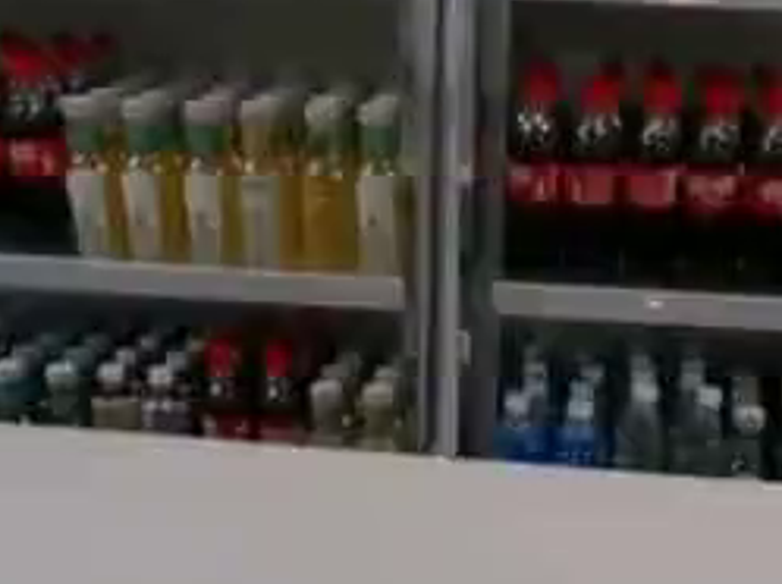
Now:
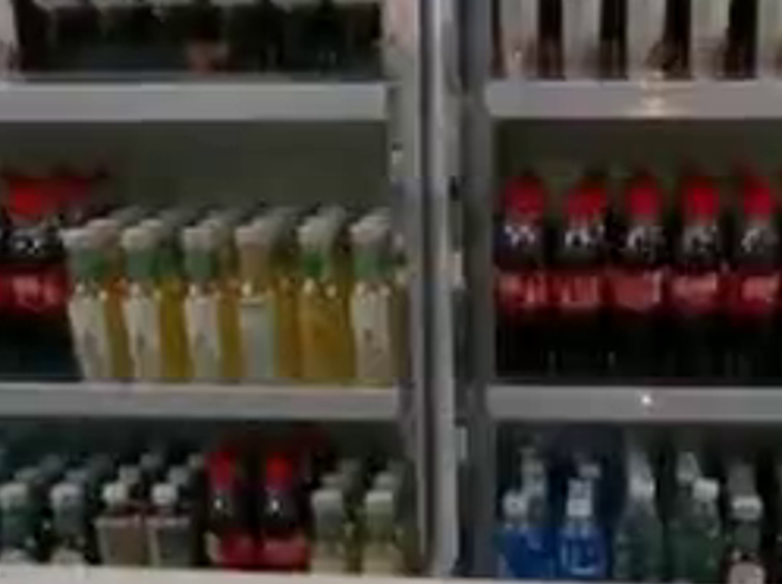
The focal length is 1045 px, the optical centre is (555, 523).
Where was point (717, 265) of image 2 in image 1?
[734, 166]
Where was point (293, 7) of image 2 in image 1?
out of view
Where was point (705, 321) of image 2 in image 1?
[718, 224]
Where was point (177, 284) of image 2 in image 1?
[178, 159]
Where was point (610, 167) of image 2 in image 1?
[628, 57]
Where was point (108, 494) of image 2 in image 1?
[104, 374]
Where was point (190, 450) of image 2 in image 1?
[188, 333]
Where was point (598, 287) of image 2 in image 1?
[611, 183]
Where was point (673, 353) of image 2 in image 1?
[684, 256]
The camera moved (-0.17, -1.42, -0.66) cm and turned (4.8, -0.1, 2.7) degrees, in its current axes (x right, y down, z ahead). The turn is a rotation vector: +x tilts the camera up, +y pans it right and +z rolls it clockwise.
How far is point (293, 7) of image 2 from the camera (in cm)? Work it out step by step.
In image 1: out of view, so can't triangulate
Estimated depth ≈ 122.6 cm
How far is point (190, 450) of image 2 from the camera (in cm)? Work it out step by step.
In image 1: (188, 333)
Lens distortion: small
Without the rotation = (188, 333) rotated by (-4.8, 0.1, -2.7) degrees = (188, 440)
Shift in y = 440 - 450 = -10 px
Pixels from centre = 440 - 523 = -83 px
Depth = (focal length × move down - pixels from centre × move ahead) / shift = (1045 × (-1.42) - (-83) × (-0.66)) / (-10) = (-1483.9 - 54.78) / (-10) = -1538.68 / (-10) = 153.9 cm
